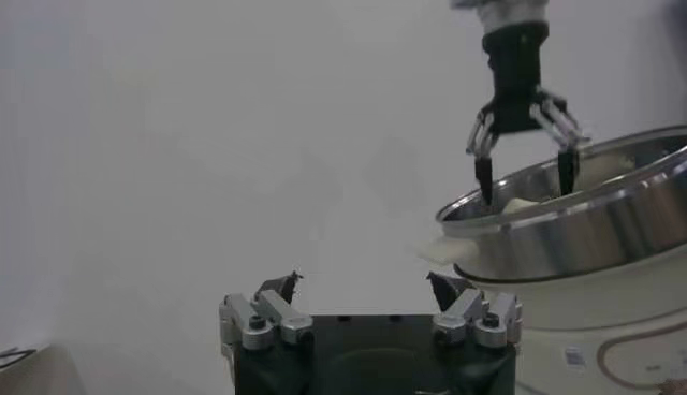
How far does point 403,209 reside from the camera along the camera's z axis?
702 mm

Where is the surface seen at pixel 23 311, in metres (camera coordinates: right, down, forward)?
(-0.522, 0.182, 0.567)

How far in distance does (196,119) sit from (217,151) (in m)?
0.07

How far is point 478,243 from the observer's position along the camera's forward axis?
0.35 m

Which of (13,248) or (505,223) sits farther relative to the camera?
(13,248)

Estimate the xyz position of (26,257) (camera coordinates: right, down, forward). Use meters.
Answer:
(-0.516, 0.094, 0.566)

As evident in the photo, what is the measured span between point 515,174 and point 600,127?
1.674 feet

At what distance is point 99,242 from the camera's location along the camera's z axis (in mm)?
584

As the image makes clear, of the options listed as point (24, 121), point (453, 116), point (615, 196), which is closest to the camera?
point (615, 196)

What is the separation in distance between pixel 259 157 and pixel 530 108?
0.44 meters

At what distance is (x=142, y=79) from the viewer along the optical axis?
0.59m

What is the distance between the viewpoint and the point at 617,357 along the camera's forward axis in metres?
0.30

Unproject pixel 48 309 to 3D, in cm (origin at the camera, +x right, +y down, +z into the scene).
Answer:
(-48.4, 18.0, 57.0)

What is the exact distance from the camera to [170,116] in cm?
60.5

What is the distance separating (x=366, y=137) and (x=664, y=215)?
0.48 metres

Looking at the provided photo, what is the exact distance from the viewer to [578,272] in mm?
297

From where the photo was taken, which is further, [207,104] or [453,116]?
[453,116]

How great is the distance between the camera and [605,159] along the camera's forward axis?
47.1 cm

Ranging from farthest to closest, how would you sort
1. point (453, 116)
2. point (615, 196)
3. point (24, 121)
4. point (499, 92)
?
point (453, 116) → point (24, 121) → point (499, 92) → point (615, 196)

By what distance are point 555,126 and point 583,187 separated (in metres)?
0.22

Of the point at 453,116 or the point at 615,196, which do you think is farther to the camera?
the point at 453,116

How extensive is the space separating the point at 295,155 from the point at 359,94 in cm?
17.2

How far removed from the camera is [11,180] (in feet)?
1.84
